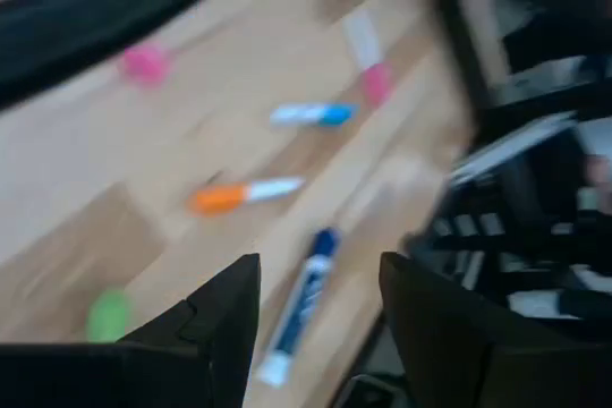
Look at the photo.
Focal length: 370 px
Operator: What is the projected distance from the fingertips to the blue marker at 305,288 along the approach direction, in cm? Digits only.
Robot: 13.3
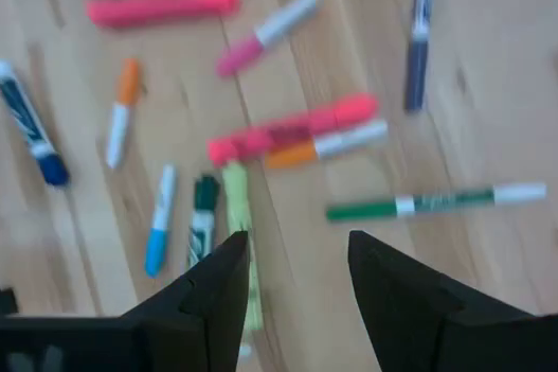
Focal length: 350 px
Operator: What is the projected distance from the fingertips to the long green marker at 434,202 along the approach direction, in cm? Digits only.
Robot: 11.3
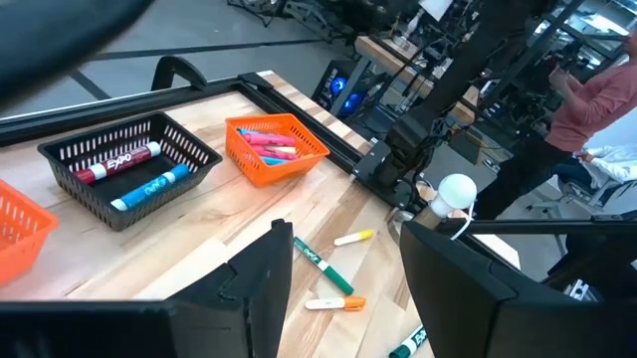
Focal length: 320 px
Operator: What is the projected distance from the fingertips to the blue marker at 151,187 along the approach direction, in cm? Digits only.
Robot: 25.2
